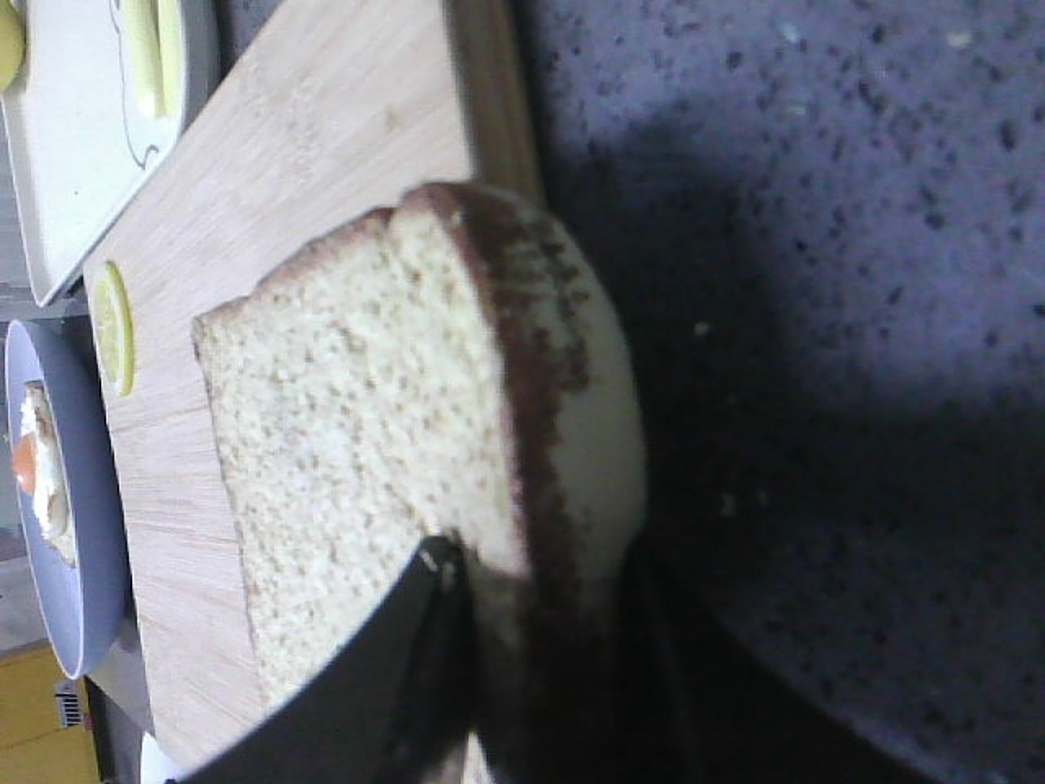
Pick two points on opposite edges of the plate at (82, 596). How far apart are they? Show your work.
True size ≈ 20.1 cm
Edge pixels: (38, 325), (98, 661)
Size in pixels = √((98 − 38)² + (661 − 325)²) = 341 px
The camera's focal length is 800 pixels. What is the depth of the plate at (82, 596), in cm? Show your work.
Distance from the camera = focal length × true size ÷ size in pixels = 800 × 20.1 ÷ 341 = 47.2 cm
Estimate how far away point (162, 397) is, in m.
0.315
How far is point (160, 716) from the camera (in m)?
0.378
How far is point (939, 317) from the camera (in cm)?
9.9
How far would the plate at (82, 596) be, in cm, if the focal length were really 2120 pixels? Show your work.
Distance from the camera = focal length × true size ÷ size in pixels = 2120 × 20.1 ÷ 341 = 125.0 cm
